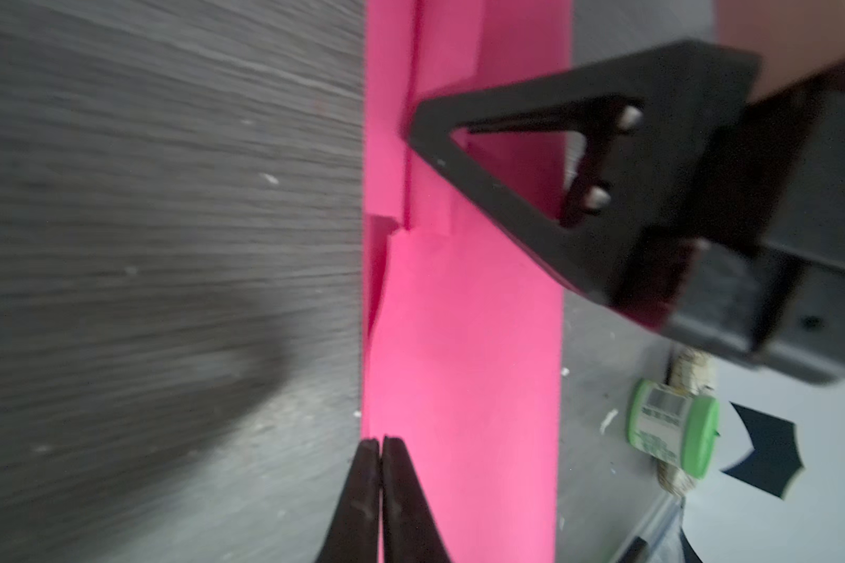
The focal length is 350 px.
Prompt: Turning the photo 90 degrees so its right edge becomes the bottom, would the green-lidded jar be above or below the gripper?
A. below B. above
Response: A. below

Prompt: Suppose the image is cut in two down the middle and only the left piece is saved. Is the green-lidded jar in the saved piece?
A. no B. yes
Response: A. no

